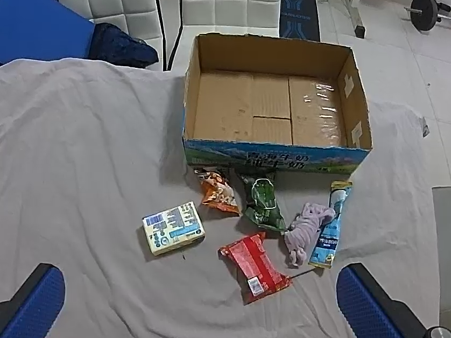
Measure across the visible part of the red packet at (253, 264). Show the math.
Actual span ≈ 10.4 cm
Edge pixels: (240, 239), (270, 294)
Apparent span = √((270 - 240)² + (294 - 239)²) = 63 px
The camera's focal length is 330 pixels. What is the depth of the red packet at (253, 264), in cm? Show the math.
Depth = focal length · actual span / apparent span = 330 · 10.4 / 63 = 54.5 cm
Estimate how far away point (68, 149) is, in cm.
64.9
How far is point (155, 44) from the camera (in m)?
1.23
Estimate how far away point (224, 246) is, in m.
0.55
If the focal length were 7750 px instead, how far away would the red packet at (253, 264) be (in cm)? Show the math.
Depth = focal length · actual span / apparent span = 7750 · 10.4 / 63 = 1279.4 cm
